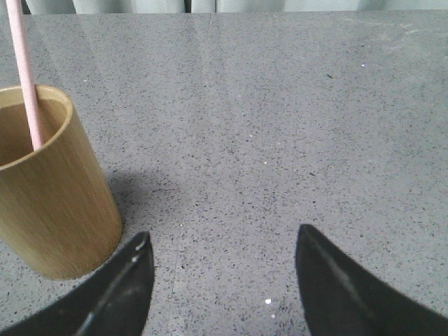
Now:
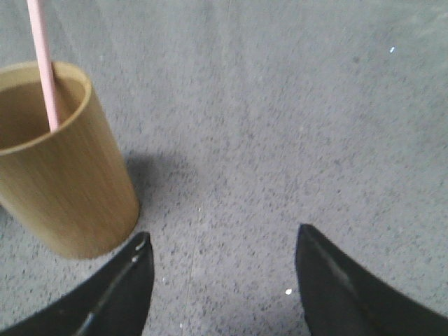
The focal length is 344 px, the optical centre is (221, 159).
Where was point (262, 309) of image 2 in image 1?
[242, 320]
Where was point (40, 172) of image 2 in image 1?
[22, 194]
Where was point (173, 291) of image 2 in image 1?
[156, 306]
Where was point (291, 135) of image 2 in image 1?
[269, 149]
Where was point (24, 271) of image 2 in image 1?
[8, 293]
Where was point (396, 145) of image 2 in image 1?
[368, 156]
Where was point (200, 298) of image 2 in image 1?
[182, 312]
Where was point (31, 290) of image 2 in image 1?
[15, 312]
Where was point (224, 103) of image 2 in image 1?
[204, 121]
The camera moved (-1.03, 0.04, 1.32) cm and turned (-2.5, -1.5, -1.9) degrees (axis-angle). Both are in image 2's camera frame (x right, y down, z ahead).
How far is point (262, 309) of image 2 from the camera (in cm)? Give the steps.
In image 1: (242, 320)
Lens distortion: small
With the camera's turn undone = (242, 320) rotated by (2.5, 1.5, 1.9) degrees = (246, 303)
Shift in x = 246 - 262 = -16 px
Pixels from centre = 246 - 221 = 25 px
Depth = (focal length * move right - pixels from centre * move ahead) / shift = (344 * (-1.03) - 25 * 1.32) / (-16) = (-354.32 - 33) / (-16) = -387.32 / (-16) = 24.2 cm
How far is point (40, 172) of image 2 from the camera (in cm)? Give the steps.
In image 1: (22, 194)
Lens distortion: small
With the camera's turn undone = (22, 194) rotated by (2.5, 1.5, 1.9) degrees = (34, 172)
Shift in x = 34 - 40 = -6 px, too small to triangulate
Estimated depth: about 18.4 cm
